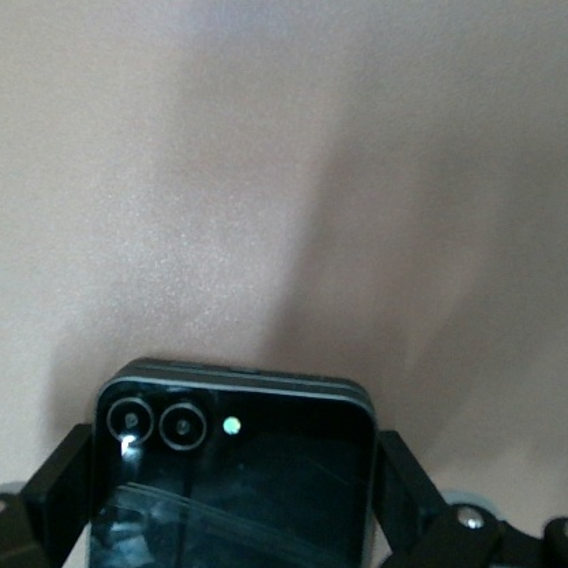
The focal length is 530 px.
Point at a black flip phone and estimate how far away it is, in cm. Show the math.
Pixel: (235, 473)
Edges: (95, 467), (372, 480)
Size in pixels = √((372 - 95)² + (480 - 467)²) = 277 px
Real size ≈ 7.1 cm
Distance from the camera = focal length × real size / size in pixels = 530 × 7.1 / 277 = 13.6 cm
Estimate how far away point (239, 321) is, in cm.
14.7
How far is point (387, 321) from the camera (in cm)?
14.4
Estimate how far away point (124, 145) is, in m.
0.145
